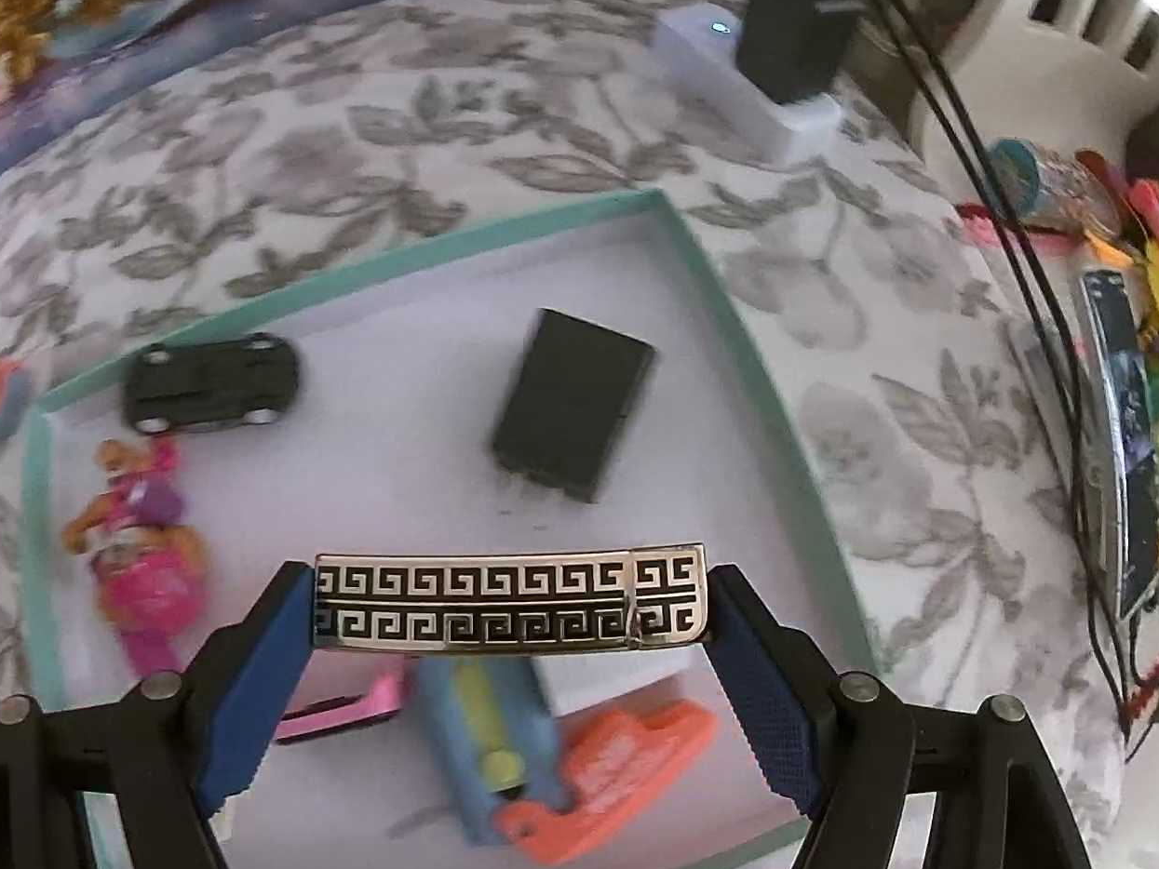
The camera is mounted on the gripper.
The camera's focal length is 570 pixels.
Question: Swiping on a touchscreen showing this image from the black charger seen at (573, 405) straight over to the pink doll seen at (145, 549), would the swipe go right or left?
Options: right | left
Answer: left

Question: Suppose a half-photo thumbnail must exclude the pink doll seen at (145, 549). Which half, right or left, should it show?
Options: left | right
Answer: right

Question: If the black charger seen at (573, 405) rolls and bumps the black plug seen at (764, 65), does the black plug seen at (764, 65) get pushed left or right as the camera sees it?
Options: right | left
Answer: right

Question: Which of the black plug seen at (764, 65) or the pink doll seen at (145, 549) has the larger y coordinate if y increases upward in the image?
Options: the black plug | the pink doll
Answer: the black plug

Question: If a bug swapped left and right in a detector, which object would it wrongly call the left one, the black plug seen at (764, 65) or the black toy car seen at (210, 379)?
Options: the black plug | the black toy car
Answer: the black plug

